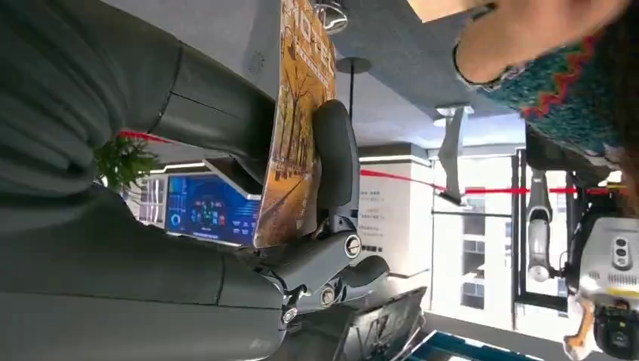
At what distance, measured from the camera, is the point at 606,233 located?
139.1 centimetres

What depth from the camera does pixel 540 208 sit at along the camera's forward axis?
159.8 cm

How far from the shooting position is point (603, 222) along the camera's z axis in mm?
1399

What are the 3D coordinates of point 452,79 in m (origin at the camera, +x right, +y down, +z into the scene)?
(1.131, -0.886, 2.770)

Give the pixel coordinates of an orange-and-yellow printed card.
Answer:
(298, 121)

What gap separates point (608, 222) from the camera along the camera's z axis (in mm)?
1389

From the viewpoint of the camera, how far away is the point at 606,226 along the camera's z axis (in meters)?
1.39

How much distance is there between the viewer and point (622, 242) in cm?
136.0

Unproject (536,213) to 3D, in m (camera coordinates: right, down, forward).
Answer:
(1.078, 0.152, 1.607)

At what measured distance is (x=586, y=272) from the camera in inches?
55.55

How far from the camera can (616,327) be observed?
4.848 ft
